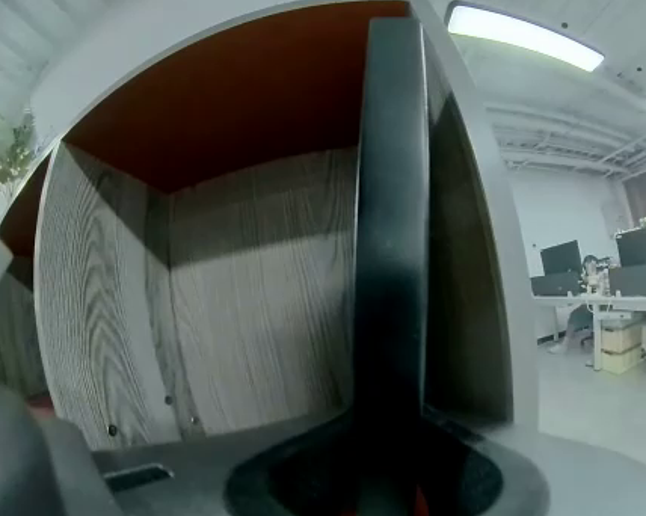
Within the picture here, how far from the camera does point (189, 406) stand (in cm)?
19.5

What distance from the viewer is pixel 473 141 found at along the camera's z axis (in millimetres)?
63

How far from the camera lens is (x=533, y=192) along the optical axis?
232.4 cm

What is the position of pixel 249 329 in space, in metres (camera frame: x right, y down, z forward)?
(-0.067, 0.062, 0.200)

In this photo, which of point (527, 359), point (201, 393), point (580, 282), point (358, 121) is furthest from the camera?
point (580, 282)

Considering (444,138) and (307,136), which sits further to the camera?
(307,136)

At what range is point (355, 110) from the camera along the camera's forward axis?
6.43 inches

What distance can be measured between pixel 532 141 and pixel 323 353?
3.617m

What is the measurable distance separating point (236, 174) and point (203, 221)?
0.055 metres

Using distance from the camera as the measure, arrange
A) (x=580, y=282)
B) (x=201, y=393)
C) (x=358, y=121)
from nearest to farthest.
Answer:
(x=358, y=121), (x=201, y=393), (x=580, y=282)

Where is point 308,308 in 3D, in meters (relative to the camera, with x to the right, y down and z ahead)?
(-0.013, 0.043, 0.193)

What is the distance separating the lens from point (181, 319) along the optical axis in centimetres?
21.6

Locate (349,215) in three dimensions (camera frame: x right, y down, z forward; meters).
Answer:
(0.022, -0.038, 0.200)

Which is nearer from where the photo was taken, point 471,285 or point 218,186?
point 471,285

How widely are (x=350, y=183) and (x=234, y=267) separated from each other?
129 mm

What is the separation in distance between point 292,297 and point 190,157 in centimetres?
15.4

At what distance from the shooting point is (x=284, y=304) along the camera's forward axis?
0.198 meters

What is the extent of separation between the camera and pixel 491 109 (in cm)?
165.3

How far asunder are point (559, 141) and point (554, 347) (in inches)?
108.26

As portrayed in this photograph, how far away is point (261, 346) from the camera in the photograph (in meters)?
0.196

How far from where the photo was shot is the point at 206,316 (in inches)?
8.30

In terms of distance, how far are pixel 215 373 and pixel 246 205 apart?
0.160 m

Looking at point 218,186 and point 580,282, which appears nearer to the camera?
point 218,186
